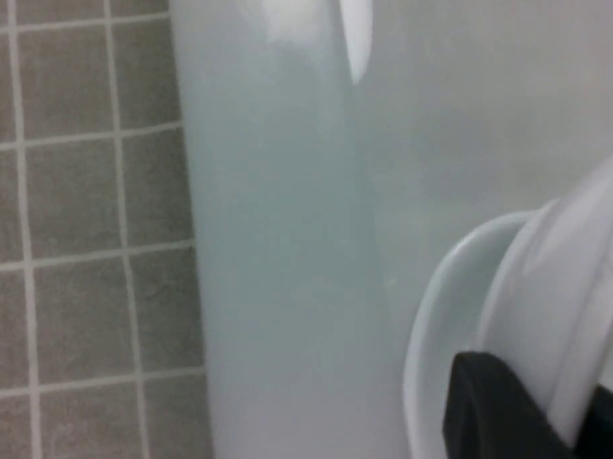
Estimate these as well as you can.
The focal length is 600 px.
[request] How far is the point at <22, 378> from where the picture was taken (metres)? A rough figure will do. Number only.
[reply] 0.23
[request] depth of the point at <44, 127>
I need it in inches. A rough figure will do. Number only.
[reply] 10
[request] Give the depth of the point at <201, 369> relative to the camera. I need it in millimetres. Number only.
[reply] 230
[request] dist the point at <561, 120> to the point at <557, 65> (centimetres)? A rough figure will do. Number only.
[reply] 2
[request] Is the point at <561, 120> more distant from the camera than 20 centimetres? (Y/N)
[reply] Y
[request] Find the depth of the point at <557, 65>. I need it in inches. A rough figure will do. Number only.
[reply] 10
